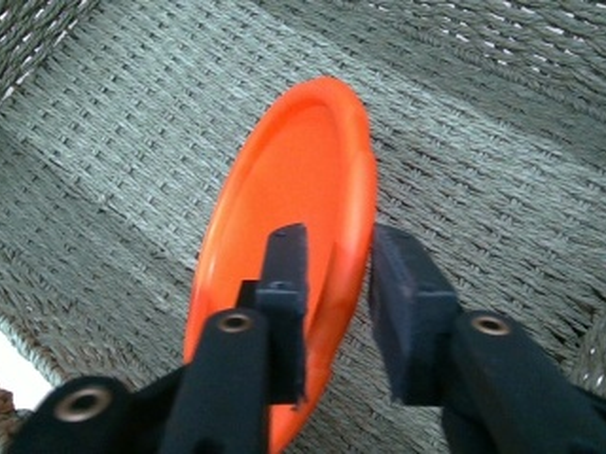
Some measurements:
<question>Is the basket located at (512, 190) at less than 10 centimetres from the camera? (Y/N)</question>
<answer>N</answer>
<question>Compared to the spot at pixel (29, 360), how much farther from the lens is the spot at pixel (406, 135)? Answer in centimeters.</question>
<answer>7.9</answer>
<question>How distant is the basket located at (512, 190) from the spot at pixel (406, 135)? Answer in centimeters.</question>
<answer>6.4</answer>
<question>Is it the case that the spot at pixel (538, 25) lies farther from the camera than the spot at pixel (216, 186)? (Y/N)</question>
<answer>N</answer>
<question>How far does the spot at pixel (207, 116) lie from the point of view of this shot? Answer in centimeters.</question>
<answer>26.1</answer>
